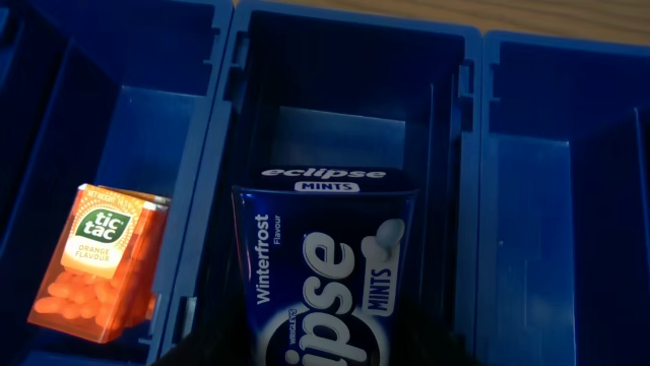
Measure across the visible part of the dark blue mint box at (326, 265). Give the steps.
Real size ≈ 3.2 cm
Edges: (240, 266), (402, 265)
Size in pixels = √((402 - 240)² + (266 - 265)²) = 162 px
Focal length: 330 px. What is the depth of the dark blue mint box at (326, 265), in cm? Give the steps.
Distance = focal length · real size / size in pixels = 330 · 3.2 / 162 = 6.5 cm
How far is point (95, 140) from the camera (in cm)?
18.6
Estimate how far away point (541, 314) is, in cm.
18.1
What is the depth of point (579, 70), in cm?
14.0
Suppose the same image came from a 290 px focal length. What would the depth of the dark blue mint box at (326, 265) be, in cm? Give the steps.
Distance = focal length · real size / size in pixels = 290 · 3.2 / 162 = 5.7 cm
